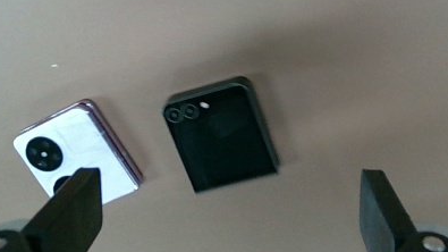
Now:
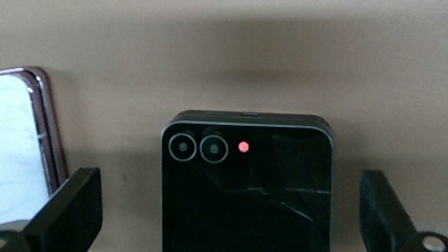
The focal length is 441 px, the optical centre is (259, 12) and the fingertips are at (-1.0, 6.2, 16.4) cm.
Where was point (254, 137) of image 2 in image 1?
[209, 99]
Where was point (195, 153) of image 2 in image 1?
[182, 116]
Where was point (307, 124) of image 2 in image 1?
[232, 84]
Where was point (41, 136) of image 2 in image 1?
[102, 133]
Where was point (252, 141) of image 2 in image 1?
[209, 100]
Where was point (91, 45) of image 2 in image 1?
[109, 79]
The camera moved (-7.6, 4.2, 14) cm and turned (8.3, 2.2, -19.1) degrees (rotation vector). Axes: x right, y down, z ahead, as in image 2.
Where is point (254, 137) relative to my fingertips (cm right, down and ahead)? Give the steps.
In image 1: (209, 99)
Lens distortion: small
Without the rotation = (209, 99) rotated by (-8.3, -2.2, 19.1) degrees = (152, 142)
Parallax in x = 152 - 254 = -102 px
Pixels from centre = 152 - 259 = -107 px
Depth = (focal length * move right - pixels from centre * move ahead) / parallax = (441 * (-7.6) - (-107) * 14) / (-102) = (-3351.6 - (-1498)) / (-102) = -1853.6 / (-102) = 18.2 cm
Right of the camera = (x - centre x) * depth / focal length = (254 - 259) * 18.2 / 441 = -0.2 cm
Down from the camera = (y - centre y) * depth / focal length = (137 - 12) * 18.2 / 441 = 5.2 cm
From the fingertips = (right, down, depth) - fingertips = (-0.2, 5.2, 18.2) - (-1.0, 6.2, 16.4) = (0.8, -1.0, 1.8) cm
If I closed now, would that point be between the fingertips? no
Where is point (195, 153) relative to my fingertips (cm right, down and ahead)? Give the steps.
In image 1: (182, 116)
Lens distortion: small
Without the rotation = (182, 116) rotated by (-8.3, -2.2, 19.1) degrees = (119, 150)
Parallax in x = 119 - 195 = -76 px
Pixels from centre = 119 - 259 = -140 px
Depth = (focal length * move right - pixels from centre * move ahead) / parallax = (441 * (-7.6) - (-140) * 14) / (-76) = (-3351.6 - (-1960)) / (-76) = -1391.6 / (-76) = 18.3 cm
Right of the camera = (x - centre x) * depth / focal length = (195 - 259) * 18.3 / 441 = -2.7 cm
Down from the camera = (y - centre y) * depth / focal length = (153 - 12) * 18.3 / 441 = 5.9 cm
From the fingertips = (right, down, depth) - fingertips = (-2.7, 5.9, 18.3) - (-1.0, 6.2, 16.4) = (-1.7, -0.3, 1.9) cm
If I closed now, would that point be between the fingertips? no
